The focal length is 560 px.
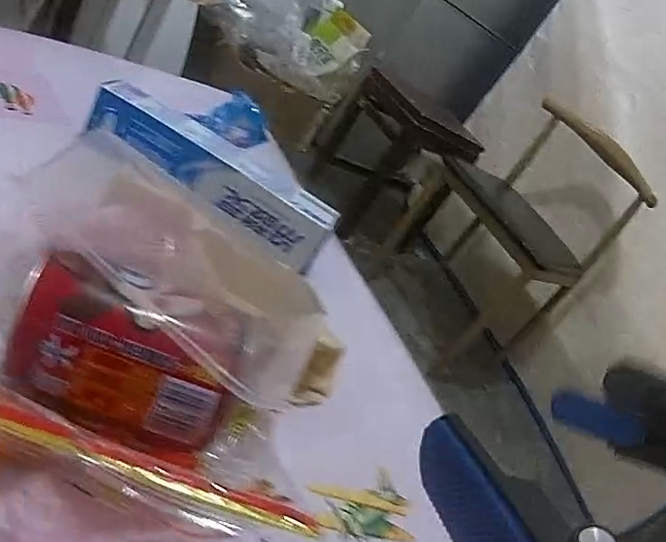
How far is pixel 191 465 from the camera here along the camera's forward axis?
0.699 ft

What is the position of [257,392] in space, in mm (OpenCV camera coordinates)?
(-29, 49, 220)

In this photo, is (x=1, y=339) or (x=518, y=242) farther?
(x=518, y=242)

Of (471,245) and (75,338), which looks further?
(471,245)

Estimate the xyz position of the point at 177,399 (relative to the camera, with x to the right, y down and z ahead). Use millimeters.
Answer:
(-57, 48, 200)

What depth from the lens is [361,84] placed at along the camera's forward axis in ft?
5.538

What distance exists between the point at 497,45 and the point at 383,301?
3.793ft

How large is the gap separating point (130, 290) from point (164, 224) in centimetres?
3.7

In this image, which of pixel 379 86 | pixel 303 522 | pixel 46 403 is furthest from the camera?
pixel 379 86

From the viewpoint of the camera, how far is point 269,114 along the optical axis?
162.0cm

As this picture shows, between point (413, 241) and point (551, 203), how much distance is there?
523 millimetres

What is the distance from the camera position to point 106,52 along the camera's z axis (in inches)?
59.34

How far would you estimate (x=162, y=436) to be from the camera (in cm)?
20.5

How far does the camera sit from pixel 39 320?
0.595 ft

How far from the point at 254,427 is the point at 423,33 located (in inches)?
73.18

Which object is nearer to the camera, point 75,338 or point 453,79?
point 75,338

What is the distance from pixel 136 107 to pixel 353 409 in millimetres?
261

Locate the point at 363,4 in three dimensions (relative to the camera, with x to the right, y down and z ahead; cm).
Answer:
(16.2, -100.8, 198.7)

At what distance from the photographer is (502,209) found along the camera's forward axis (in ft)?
4.404

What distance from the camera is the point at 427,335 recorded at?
5.083 feet

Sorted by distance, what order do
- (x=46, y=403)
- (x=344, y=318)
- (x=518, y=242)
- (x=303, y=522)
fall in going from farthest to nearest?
(x=518, y=242), (x=344, y=318), (x=46, y=403), (x=303, y=522)

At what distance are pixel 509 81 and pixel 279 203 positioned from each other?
70.74 inches

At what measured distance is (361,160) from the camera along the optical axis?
2011 millimetres
